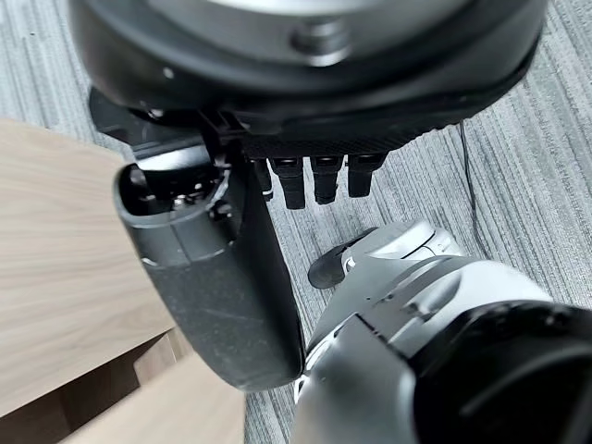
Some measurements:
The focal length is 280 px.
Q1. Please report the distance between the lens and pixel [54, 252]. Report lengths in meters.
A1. approximately 0.415 m

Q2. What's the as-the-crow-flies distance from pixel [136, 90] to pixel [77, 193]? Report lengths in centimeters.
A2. approximately 56.2 cm

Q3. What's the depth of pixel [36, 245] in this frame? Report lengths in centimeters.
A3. approximately 39.5 cm

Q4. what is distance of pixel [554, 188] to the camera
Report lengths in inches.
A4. approximately 20.0 in

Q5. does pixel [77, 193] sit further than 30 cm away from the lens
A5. yes

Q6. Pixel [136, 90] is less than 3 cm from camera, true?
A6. no

